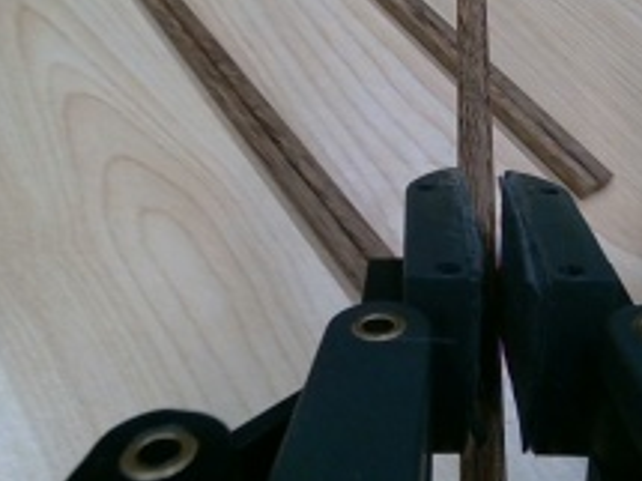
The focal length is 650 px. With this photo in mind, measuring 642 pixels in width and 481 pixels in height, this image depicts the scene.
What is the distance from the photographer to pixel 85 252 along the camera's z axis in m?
0.188

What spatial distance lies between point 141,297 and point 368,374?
0.125 meters

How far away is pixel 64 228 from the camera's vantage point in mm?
192

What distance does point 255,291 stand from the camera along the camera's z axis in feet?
0.594

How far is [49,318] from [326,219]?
0.245ft

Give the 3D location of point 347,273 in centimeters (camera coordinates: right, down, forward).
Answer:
(0.8, 0.9, 18.0)

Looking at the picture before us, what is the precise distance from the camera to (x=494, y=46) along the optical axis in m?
0.234

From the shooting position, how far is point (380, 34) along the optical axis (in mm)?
235

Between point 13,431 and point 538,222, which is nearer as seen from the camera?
point 538,222

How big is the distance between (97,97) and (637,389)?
0.641ft

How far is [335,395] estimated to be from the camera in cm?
6.4

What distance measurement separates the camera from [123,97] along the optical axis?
0.711 ft

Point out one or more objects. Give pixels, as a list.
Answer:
- held chopstick (473, 28)

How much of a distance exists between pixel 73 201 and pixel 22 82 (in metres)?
0.052

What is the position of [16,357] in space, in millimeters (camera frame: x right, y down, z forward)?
(-73, 28, 173)

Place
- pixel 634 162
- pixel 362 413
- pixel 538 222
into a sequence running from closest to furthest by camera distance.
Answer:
pixel 362 413
pixel 538 222
pixel 634 162

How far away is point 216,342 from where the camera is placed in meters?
0.174

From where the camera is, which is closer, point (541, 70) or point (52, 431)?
point (52, 431)
